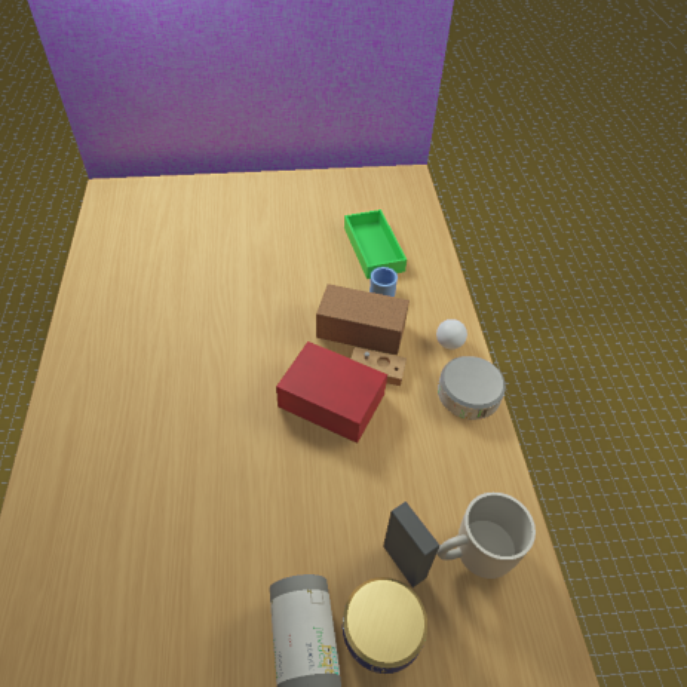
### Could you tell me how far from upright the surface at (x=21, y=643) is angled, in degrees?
90°

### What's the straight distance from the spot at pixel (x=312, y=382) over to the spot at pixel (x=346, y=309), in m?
0.13 metres

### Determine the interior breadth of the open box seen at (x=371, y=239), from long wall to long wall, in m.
0.06 metres

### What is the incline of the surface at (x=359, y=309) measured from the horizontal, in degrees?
0°

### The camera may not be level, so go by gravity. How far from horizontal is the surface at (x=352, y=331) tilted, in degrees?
90°

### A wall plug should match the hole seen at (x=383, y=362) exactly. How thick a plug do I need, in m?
0.02 metres

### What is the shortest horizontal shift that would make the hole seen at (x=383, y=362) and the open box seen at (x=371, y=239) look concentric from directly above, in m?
0.25 metres

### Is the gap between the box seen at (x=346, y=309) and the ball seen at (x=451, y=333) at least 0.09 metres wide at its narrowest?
no

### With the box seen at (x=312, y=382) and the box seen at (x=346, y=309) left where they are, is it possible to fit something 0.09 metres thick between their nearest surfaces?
no

